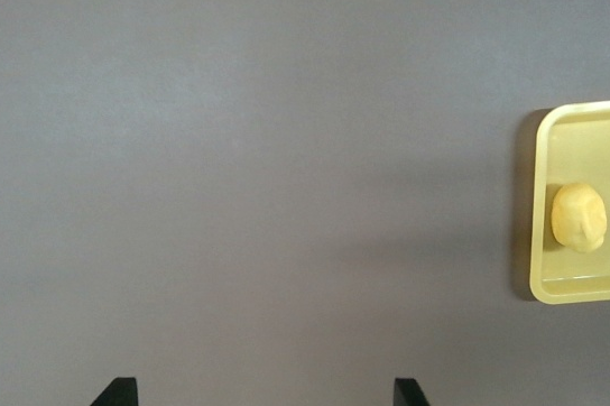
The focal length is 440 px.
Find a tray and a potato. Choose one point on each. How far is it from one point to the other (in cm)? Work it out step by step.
Tray: at (594, 288), depth: about 59.3 cm
Potato: at (578, 217), depth: about 54.5 cm
Difference in the image plane: about 11.0 cm
Depth difference = 59.3 - 54.5 = 4.8 cm
Distance = sqrt(difference in the image plane^2 + depth difference^2) = sqrt(11.0^2 + 4.8^2) = 12.0 cm
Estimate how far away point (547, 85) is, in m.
0.543
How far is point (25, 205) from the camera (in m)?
0.593
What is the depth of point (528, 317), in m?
0.616
